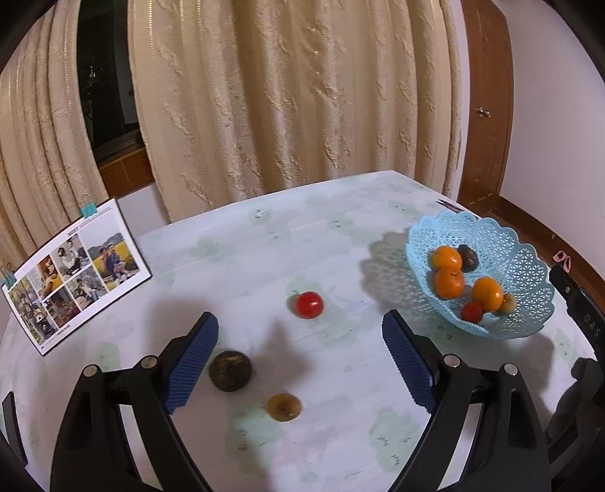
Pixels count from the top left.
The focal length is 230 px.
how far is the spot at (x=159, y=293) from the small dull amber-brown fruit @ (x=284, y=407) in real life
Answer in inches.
9.6 in

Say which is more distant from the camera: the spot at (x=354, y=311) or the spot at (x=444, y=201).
the spot at (x=444, y=201)

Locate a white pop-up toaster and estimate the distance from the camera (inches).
not found

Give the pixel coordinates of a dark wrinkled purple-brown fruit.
(x=469, y=257)

